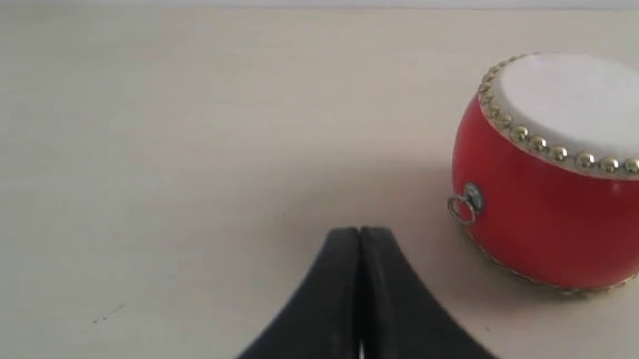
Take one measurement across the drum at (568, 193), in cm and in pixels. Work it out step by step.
Real size: about 14.6 cm
Edges: (549, 285), (598, 58)
Size in the image = sqrt((598 - 549)^2 + (285 - 58)^2) = 232 px
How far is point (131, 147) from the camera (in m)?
0.437
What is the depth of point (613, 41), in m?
0.637
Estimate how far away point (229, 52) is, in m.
0.577
